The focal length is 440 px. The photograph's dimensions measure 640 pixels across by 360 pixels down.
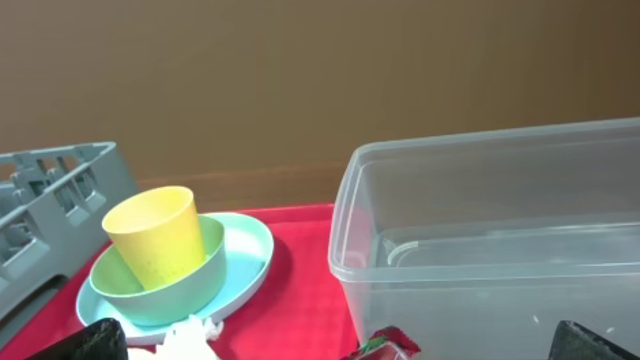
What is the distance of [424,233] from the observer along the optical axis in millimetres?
411

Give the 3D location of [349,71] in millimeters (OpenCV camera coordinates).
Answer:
(39, -141, 576)

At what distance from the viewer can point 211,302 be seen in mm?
374

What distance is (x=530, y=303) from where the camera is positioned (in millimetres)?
236

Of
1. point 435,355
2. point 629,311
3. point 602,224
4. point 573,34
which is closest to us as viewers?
point 629,311

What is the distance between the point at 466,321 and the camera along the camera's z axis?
254 mm

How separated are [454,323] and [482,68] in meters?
0.38

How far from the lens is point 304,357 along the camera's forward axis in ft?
1.05

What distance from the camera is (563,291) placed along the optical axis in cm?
22.5

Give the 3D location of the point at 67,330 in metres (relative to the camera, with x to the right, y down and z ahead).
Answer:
(-0.220, 0.132, 0.393)

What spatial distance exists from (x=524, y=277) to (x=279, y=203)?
13.90 inches

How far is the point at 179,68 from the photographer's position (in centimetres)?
61.8

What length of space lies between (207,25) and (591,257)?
510mm

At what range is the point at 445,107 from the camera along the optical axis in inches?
22.57

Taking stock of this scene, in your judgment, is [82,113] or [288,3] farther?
[82,113]

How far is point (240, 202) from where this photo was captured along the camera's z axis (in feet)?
1.85

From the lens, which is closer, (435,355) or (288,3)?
(435,355)

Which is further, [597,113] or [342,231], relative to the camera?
[597,113]

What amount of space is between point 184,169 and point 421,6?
1.372 feet

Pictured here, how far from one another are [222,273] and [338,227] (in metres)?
0.15

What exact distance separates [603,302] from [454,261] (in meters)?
0.16

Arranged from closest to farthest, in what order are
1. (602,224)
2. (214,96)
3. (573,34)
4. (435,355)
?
(435,355)
(602,224)
(573,34)
(214,96)

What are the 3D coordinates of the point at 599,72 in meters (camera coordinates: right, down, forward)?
(0.340, -0.130, 0.518)
